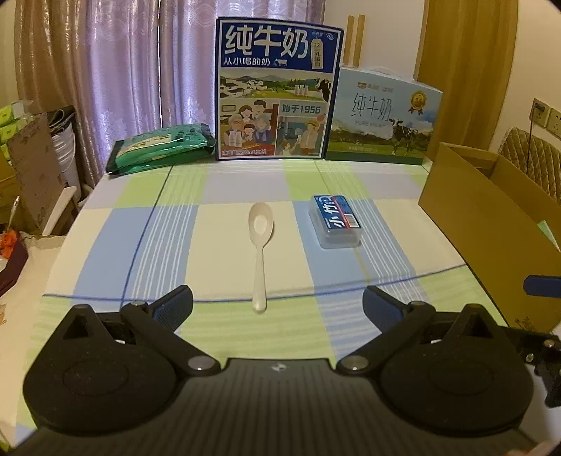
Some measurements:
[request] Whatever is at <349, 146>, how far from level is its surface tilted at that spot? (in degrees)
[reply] 88 deg
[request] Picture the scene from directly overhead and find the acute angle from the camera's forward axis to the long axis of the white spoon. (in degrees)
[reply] 10 deg
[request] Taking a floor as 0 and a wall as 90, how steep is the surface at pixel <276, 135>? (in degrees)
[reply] 88 deg
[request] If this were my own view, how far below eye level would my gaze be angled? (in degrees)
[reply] 41 deg
